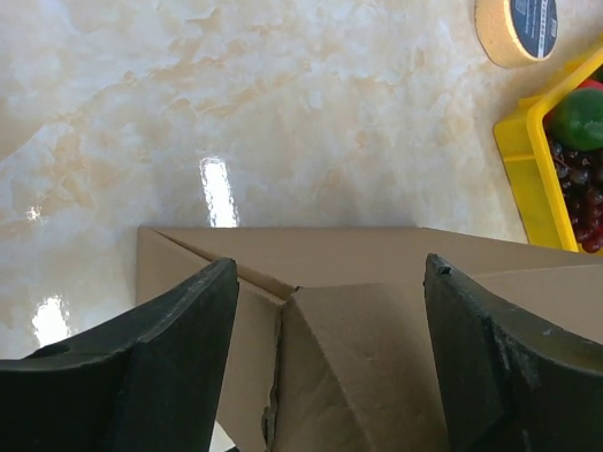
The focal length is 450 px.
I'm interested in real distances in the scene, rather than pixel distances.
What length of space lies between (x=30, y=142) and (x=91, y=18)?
83mm

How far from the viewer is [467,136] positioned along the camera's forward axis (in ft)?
1.543

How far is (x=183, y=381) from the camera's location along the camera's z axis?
0.099m

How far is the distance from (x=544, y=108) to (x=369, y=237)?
27.3cm

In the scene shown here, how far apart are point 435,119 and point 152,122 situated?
0.277 m

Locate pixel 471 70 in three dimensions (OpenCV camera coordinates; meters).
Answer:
(0.184, -0.168, 0.470)

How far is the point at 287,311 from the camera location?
5.83 inches

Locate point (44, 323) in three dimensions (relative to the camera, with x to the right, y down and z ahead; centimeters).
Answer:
(-14.9, 5.7, 26.9)

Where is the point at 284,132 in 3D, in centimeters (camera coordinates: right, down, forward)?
(-1.3, -7.3, 34.9)

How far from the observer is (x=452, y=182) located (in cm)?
46.0

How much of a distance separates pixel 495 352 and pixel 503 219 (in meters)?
0.475

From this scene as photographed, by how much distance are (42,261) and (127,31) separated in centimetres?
15.0

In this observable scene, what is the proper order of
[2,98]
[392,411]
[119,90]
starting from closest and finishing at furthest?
[392,411] → [2,98] → [119,90]

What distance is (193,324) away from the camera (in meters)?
0.106

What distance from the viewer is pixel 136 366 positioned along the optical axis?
0.076m

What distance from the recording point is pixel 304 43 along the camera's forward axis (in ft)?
1.164

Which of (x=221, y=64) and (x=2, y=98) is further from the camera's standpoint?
(x=221, y=64)

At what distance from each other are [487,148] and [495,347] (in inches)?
17.95

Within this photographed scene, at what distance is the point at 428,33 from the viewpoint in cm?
43.1

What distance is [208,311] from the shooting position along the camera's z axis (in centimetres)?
11.7

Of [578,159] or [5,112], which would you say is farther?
[578,159]

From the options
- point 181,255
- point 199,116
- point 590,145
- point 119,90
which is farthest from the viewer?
point 590,145

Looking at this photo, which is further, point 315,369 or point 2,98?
point 2,98
